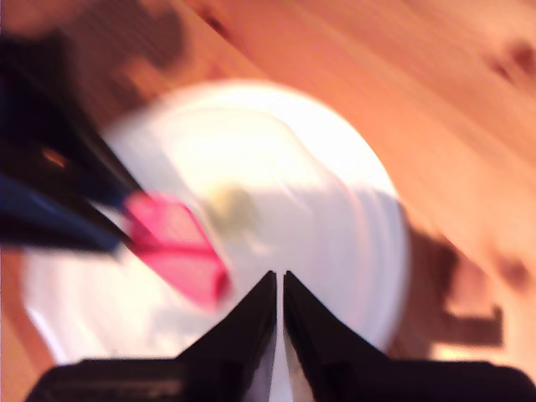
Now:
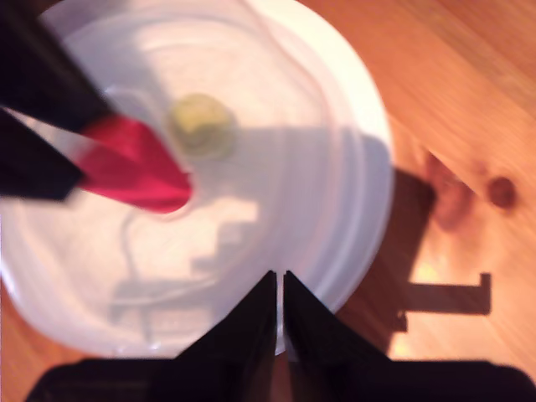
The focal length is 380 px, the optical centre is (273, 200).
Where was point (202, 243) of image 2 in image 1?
hidden
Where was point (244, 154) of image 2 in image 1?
[270, 231]
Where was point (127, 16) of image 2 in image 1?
[173, 114]
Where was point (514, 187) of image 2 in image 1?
[522, 264]
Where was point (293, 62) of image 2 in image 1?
[313, 152]
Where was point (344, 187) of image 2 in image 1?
[361, 263]
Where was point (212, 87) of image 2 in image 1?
[243, 172]
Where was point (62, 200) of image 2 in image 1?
moved
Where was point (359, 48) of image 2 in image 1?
[371, 138]
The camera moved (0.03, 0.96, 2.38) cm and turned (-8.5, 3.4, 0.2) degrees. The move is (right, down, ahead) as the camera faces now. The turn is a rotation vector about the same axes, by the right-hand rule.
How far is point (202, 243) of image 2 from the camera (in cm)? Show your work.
In image 1: hidden, so can't triangulate
Depth by eye ≈ 20.3 cm
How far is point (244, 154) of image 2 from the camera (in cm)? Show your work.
In image 1: (270, 231)
Lens distortion: small
Without the rotation = (270, 231) rotated by (8.5, -3.4, -0.2) degrees = (247, 175)
Parallax in y = 175 - 154 = 21 px
Pixels from centre = 175 - 200 = -25 px
Depth = (focal length × move down - pixels from centre × move ahead) / parallax = (380 × 0.96 - (-25) × 2.38) / 21 = (364.8 - (-59.5)) / 21 = 424.3 / 21 = 20.2 cm
